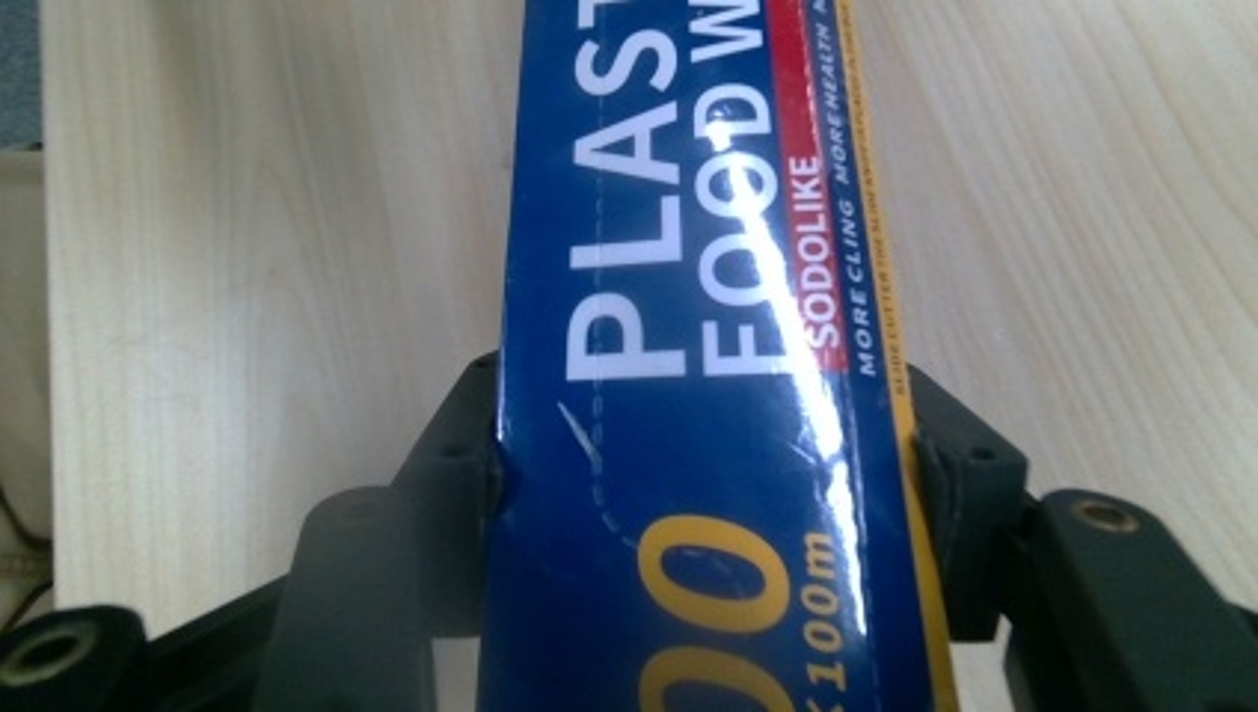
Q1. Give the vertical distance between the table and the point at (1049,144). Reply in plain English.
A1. It's 0 millimeters up.

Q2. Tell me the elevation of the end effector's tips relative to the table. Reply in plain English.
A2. The tips are 72 millimeters up.

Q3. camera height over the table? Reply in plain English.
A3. It's 183 millimeters up.

